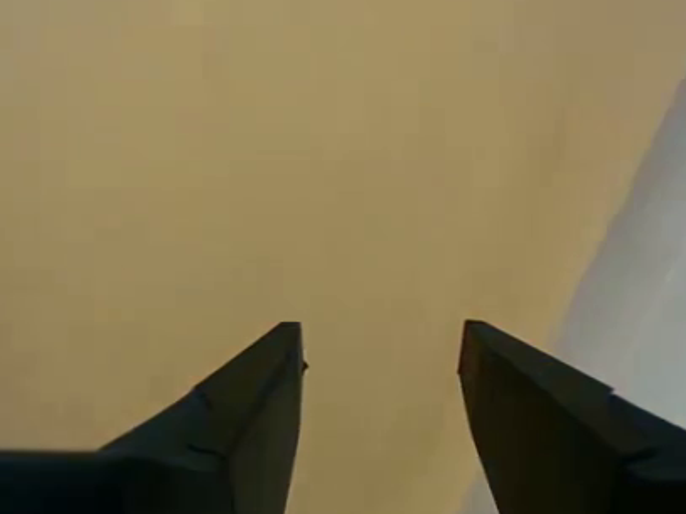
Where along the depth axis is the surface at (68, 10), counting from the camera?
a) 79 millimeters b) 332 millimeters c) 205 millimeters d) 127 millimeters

c) 205 millimeters

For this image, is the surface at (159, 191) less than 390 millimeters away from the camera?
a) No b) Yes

b) Yes

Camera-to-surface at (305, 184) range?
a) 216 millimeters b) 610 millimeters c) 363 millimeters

a) 216 millimeters

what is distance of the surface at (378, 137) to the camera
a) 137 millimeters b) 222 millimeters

b) 222 millimeters

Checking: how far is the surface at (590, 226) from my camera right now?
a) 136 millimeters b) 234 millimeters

b) 234 millimeters

